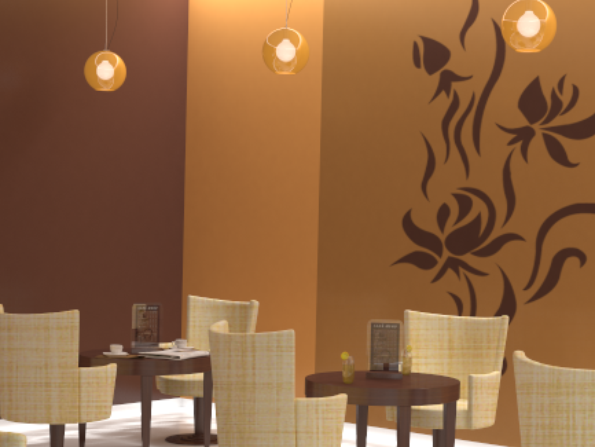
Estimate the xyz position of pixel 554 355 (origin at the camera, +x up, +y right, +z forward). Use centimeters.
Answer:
(-86, 167, 783)

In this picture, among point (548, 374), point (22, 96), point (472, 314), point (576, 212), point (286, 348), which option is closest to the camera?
point (548, 374)

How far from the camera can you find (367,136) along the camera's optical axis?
8963 mm

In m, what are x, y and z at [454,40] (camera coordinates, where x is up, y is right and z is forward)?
(1.27, 1.09, 8.45)

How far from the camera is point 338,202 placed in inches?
360

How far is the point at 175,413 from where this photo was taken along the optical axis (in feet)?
33.1

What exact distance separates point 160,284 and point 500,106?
11.2 ft

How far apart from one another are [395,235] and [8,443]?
6.21m

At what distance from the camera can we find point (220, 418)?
6168 millimetres

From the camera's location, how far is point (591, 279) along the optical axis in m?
7.66

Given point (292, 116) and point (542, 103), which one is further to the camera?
point (292, 116)

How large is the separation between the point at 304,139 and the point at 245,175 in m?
0.69

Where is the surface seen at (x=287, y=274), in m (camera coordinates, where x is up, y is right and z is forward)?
(-0.40, -0.07, 9.48)

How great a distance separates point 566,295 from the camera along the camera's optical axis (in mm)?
7778

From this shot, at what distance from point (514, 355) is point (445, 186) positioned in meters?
3.60

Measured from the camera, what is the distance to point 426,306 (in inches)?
337

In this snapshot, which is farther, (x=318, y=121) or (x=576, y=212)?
(x=318, y=121)

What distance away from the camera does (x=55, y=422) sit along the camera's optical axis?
23.5 feet

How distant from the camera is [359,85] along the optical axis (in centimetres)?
903

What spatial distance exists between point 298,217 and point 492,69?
203 cm

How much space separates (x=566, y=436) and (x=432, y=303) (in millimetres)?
3865

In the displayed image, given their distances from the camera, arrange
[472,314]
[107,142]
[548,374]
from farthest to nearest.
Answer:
[107,142] → [472,314] → [548,374]

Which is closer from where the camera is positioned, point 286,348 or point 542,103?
point 286,348
